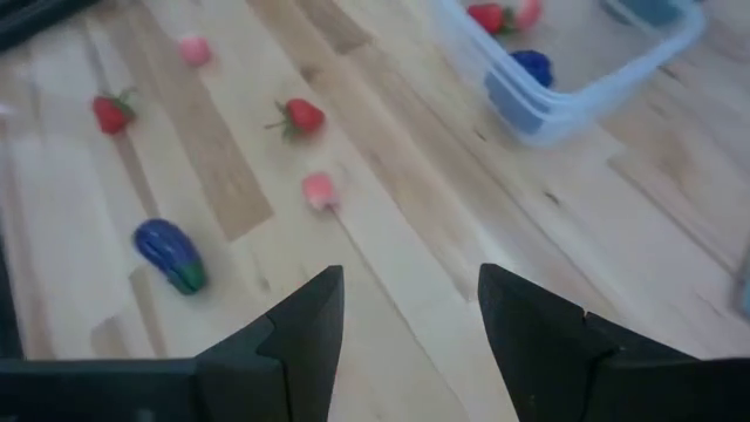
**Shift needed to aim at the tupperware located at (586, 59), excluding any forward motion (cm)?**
17.6 cm right, then 6.6 cm up

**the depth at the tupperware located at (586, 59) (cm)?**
33.7 cm

